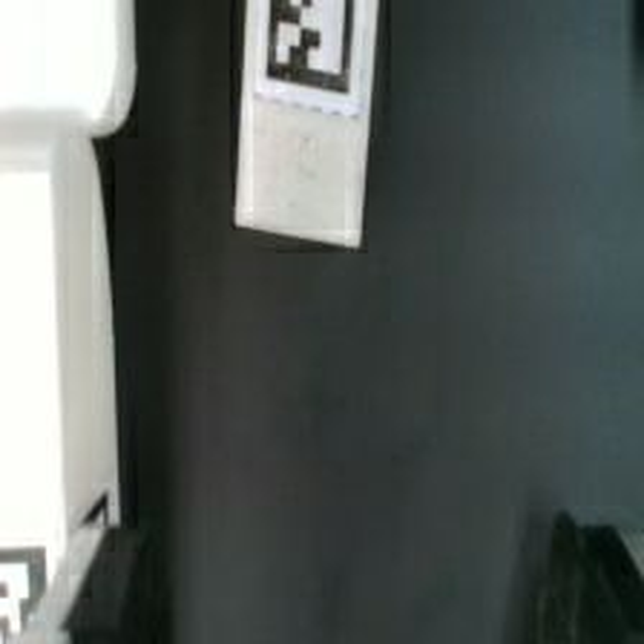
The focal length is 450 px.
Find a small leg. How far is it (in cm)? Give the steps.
Pixel: (309, 130)
Edge pixels: (239, 116), (368, 124)
Span in the image = √((368 − 239)² + (124 − 116)²) = 129 px
Physical span ≈ 3.1 cm
Depth = focal length × physical span / span in the image = 450 × 3.1 / 129 = 10.8 cm
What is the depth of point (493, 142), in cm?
13.8
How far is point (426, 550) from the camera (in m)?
0.146
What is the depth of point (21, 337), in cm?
11.1
